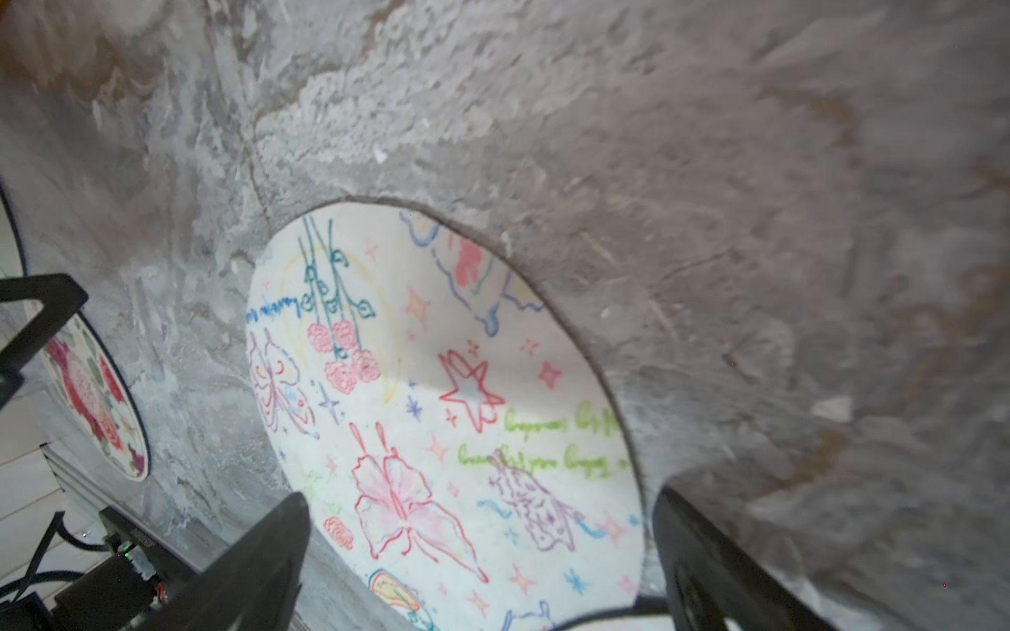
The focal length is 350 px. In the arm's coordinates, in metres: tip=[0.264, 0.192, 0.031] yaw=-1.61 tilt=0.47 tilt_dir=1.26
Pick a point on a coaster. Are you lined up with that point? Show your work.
Coaster: at (447, 439)
Where the gripper would land: (519, 460)
Offset right in the image ≈ -0.027 m
Offset up in the image ≈ -0.002 m
Image right, in the arm's axes = (cos(yaw), sin(yaw)) = (cos(-1.61), sin(-1.61)) = (-0.039, -0.999)
Image up, in the arm's axes = (-sin(yaw), cos(yaw)) = (0.999, -0.039)
Move = offset right × image right + offset up × image up = -0.027 × (-0.039, -0.999) + (-0.002) × (0.999, -0.039) = (-0.001, 0.027) m
New position = tip + move = (0.264, 0.192) + (-0.001, 0.027) = (0.263, 0.219) m
Distance to move = √((-0.001)² + 0.027²) = 0.027 m
Lined up (within 0.02 m)? 0.027 ≥ 0.02, so no
